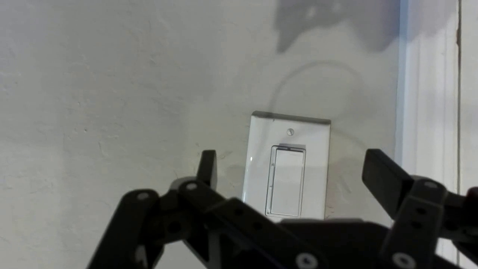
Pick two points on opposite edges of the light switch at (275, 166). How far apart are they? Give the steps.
True size ≈ 7.9 cm
Edges: (245, 164), (327, 172)
Size in pixels = √((327 - 245)² + (172 - 164)²) = 82 px
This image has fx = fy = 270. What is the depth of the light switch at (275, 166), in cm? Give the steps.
Distance = focal length · true size / size in pixels = 270 · 7.9 / 82 = 26.0 cm
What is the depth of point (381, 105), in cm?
28.1
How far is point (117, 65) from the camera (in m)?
0.28
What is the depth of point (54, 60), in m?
0.28
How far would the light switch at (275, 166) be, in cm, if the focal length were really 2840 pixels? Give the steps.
Distance = focal length · true size / size in pixels = 2840 · 7.9 / 82 = 273.6 cm
